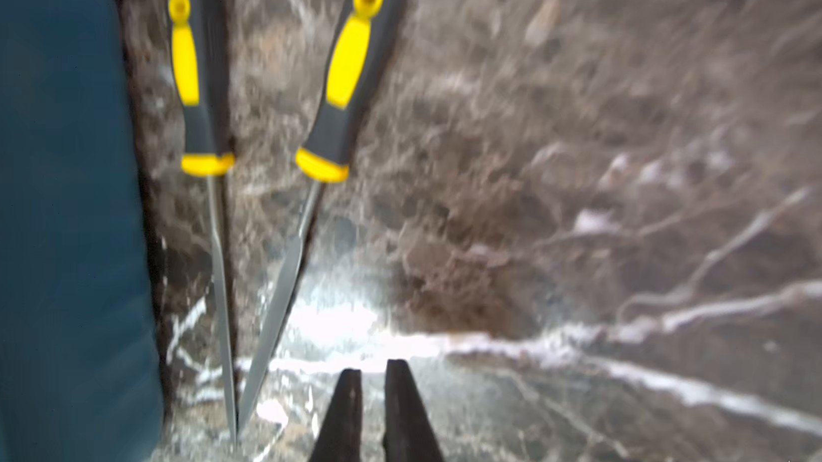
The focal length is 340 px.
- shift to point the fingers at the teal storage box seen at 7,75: 0.09 meters left, 0.08 meters up
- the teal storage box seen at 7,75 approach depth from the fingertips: 0.03 meters
